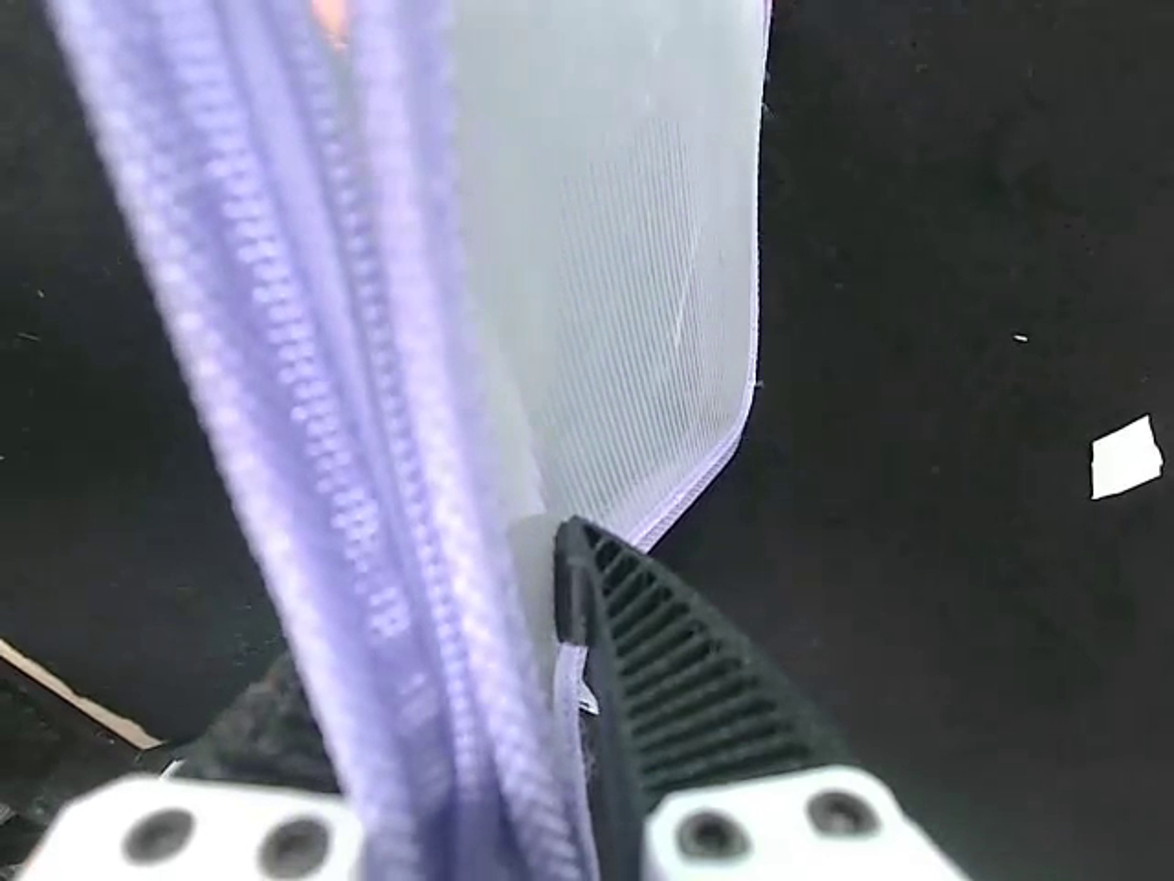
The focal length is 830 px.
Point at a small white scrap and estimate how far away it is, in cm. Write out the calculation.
Pixel: (1127, 457)
Opposite edges: (1091, 471), (1156, 445)
Size in the image = sqrt((1156 - 1091)^2 + (471 - 445)^2) = 70 px
Actual size ≈ 2.3 cm
Depth = focal length * actual size / size in the image = 830 * 2.3 / 70 = 27.3 cm
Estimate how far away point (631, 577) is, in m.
0.117
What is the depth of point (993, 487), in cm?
26.8
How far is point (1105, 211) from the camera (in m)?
0.253
